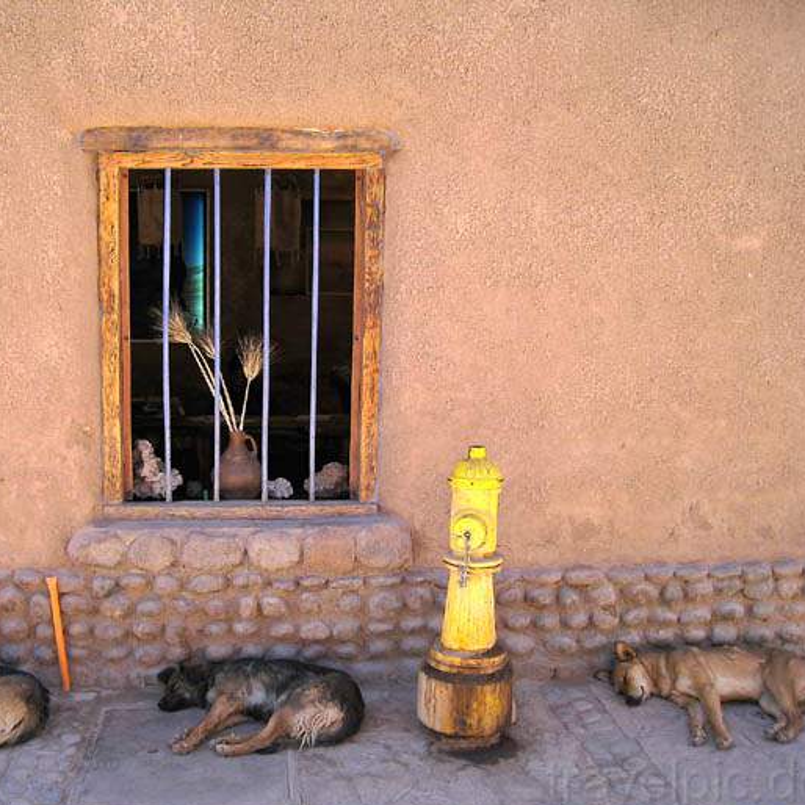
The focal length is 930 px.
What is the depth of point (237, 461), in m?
4.773
